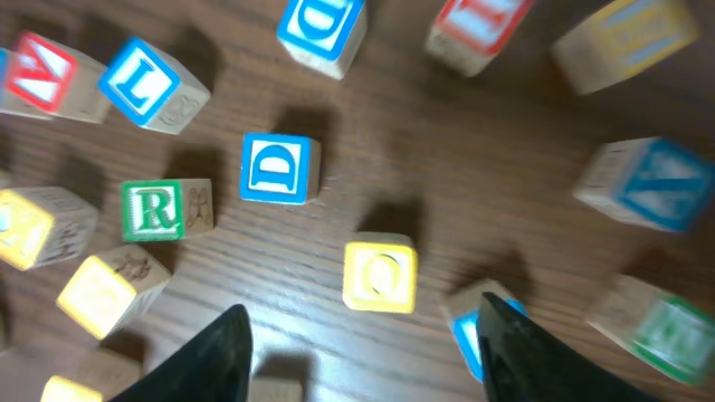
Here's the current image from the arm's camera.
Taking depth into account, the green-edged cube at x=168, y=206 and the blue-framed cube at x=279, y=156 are 5.8 centimetres apart.
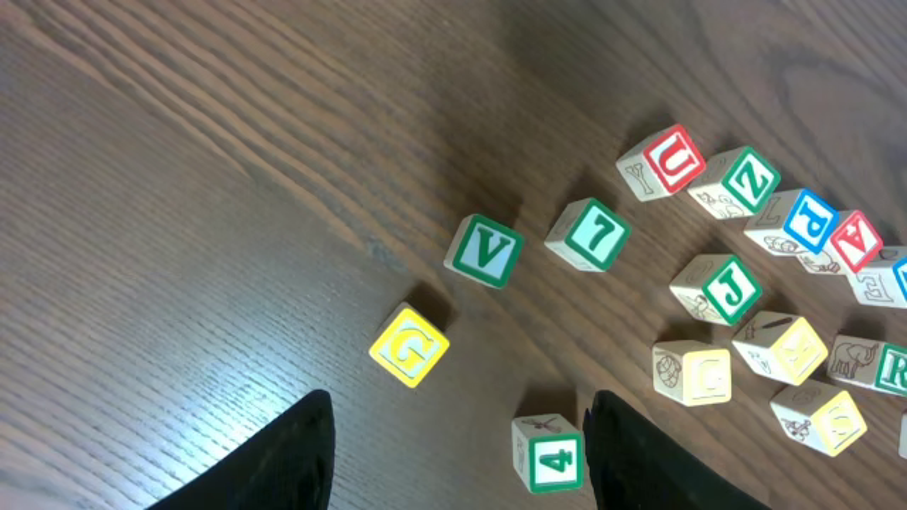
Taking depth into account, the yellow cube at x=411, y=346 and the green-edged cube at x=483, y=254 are 5.9 centimetres apart.
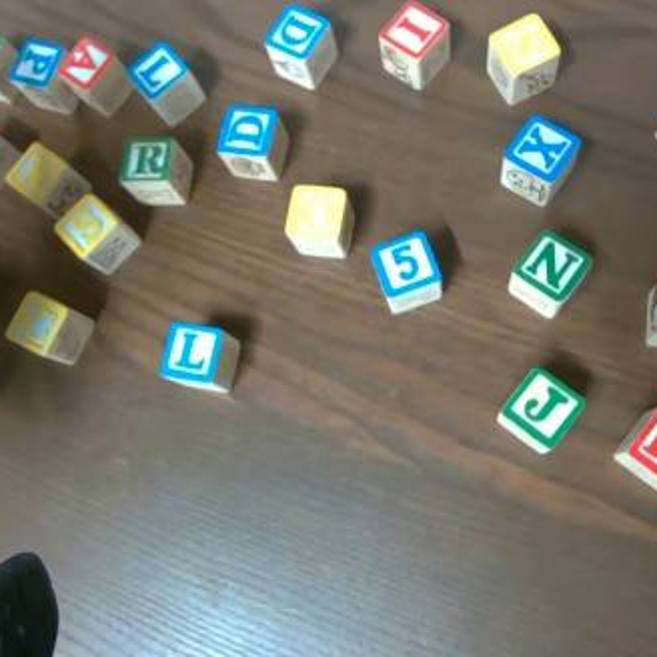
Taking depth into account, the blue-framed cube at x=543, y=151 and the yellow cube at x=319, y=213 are 12.3 centimetres apart.
